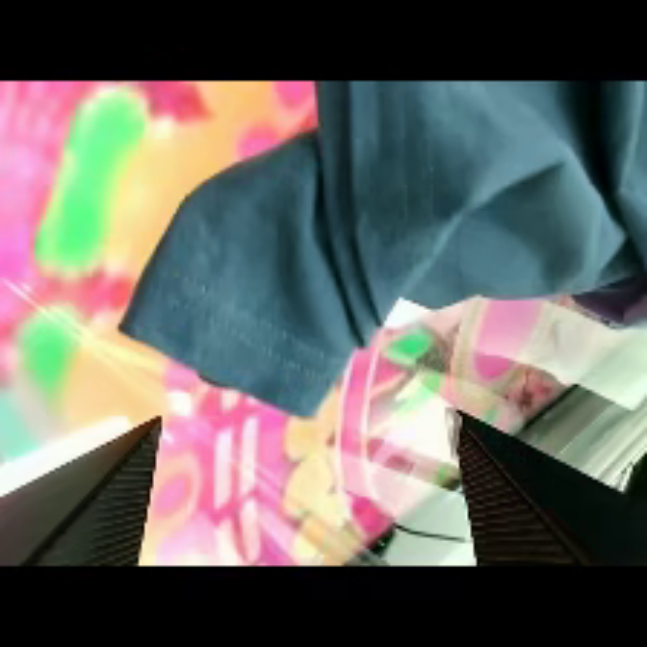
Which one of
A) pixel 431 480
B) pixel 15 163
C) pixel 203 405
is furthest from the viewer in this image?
pixel 431 480

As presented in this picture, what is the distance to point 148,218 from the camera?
20.9 centimetres

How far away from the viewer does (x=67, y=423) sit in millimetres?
221

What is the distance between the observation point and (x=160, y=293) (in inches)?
8.63

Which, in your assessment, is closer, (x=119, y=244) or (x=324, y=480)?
(x=119, y=244)

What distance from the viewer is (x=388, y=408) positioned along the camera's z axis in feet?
1.209

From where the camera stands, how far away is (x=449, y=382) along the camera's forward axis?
0.407m

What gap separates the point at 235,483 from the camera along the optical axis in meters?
0.299

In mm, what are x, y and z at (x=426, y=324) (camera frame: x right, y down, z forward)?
(64, -5, 359)

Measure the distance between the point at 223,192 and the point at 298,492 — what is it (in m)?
0.171

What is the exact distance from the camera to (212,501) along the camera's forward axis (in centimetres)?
29.2

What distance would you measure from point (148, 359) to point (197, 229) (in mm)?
48

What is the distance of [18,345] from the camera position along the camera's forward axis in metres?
0.197

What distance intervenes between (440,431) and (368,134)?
9.62 inches

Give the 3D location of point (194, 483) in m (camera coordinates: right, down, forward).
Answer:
(-0.043, 0.060, 0.279)

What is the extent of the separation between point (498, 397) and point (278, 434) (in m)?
0.218

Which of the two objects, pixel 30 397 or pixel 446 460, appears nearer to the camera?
pixel 30 397

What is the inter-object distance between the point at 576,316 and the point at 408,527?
0.660 feet

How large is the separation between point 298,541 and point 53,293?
21.1 centimetres

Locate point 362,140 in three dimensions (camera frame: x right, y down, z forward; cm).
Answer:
(2.0, -6.4, 22.9)

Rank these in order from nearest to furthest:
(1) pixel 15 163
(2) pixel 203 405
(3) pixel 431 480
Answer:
(1) pixel 15 163 < (2) pixel 203 405 < (3) pixel 431 480

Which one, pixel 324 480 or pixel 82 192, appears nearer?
pixel 82 192

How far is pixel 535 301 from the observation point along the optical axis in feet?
1.470
